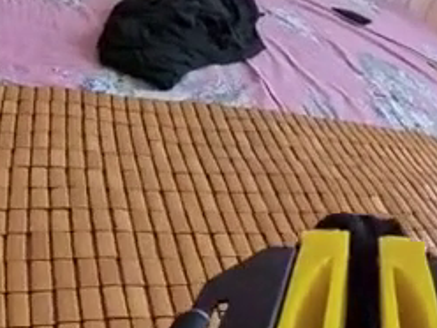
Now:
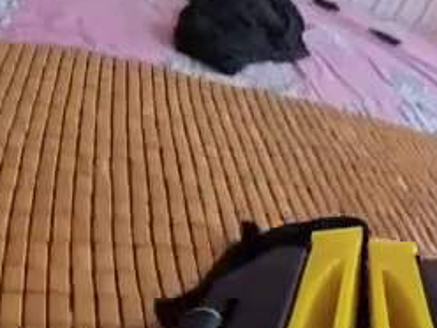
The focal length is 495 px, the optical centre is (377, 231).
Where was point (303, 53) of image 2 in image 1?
[257, 48]
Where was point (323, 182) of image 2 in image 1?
[281, 221]
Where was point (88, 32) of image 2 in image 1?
out of view
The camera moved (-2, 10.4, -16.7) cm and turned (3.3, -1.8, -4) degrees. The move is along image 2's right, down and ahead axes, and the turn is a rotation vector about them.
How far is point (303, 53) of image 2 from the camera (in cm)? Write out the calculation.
Match in image 1: (257, 48)
Lens distortion: too large to triangulate
Depth ≈ 129.0 cm
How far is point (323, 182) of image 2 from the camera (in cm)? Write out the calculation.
Match in image 1: (281, 221)
Lens distortion: small
Without the rotation = (281, 221) rotated by (-3.3, 1.8, 4) degrees = (297, 243)
Parallax in y = 243 - 182 = 61 px
Pixels from centre = 243 - 231 = 12 px
Depth = (focal length × move down - pixels from centre × move ahead) / parallax = (495 × 10.4 - 12 × (-16.7)) / 61 = (5148 - (-200.4)) / 61 = 5348.4 / 61 = 87.7 cm
